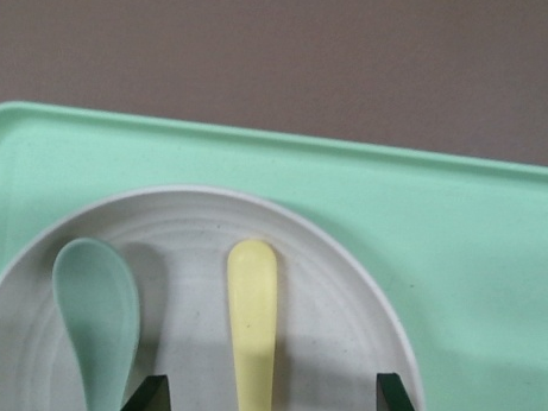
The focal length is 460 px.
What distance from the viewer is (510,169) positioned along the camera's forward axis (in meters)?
0.19

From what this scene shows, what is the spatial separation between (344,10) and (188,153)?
0.321ft

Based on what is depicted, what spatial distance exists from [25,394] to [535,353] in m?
0.23

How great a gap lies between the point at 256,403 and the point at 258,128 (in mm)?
123

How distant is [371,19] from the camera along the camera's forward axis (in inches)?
8.32

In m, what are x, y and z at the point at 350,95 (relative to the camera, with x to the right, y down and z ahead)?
(0.035, -0.050, 0.211)

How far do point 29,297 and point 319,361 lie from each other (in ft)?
0.43

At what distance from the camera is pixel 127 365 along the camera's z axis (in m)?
0.21

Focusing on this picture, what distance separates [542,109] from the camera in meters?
0.20

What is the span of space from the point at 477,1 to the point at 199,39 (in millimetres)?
129

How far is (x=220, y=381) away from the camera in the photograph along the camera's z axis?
209mm

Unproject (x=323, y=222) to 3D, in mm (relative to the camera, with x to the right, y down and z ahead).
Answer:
(23, 8, 207)

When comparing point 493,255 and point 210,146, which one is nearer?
point 493,255

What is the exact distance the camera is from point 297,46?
0.22 m

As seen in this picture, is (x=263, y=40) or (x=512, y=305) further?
(x=263, y=40)

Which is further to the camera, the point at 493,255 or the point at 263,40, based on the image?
the point at 263,40

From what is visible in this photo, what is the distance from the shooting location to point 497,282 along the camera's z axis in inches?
7.70

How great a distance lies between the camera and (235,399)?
0.681 ft

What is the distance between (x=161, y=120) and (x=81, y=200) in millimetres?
55

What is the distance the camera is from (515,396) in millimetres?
192

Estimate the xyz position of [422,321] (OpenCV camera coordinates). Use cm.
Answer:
(6.6, 5.2, 19.9)
